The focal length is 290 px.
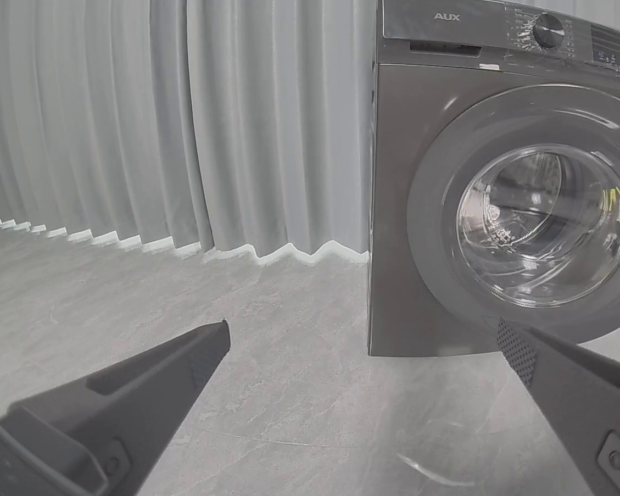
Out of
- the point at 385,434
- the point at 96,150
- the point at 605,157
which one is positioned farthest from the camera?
the point at 96,150

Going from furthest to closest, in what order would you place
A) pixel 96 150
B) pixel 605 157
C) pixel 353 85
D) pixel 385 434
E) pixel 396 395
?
pixel 96 150 > pixel 353 85 > pixel 396 395 > pixel 385 434 > pixel 605 157

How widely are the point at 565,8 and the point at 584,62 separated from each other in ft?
2.315

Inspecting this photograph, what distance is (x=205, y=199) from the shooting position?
1135 millimetres

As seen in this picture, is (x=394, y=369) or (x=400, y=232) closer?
(x=400, y=232)

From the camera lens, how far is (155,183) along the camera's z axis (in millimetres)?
1168

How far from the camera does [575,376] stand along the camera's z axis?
0.055 meters

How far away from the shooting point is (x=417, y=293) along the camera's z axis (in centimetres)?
61.7

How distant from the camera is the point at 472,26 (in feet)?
1.023

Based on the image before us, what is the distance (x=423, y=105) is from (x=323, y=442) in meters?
0.718

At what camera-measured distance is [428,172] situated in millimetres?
438

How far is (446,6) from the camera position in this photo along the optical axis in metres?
0.308

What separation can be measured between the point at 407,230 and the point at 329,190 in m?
0.621

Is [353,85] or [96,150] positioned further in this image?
[96,150]

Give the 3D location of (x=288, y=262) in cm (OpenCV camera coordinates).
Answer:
(-8.8, 6.2, 120.1)

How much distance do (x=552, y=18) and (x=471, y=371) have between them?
32.78 inches

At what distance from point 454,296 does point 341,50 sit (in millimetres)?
816

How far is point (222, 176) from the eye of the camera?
1.096 metres

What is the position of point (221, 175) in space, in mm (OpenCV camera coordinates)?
(-355, -273, 1094)

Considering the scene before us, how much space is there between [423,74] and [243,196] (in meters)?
0.881

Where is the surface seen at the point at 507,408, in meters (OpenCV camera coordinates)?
(0.454, 0.423, 0.573)

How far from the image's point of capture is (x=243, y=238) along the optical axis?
1.269 meters

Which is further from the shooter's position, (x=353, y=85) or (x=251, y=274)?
(x=251, y=274)
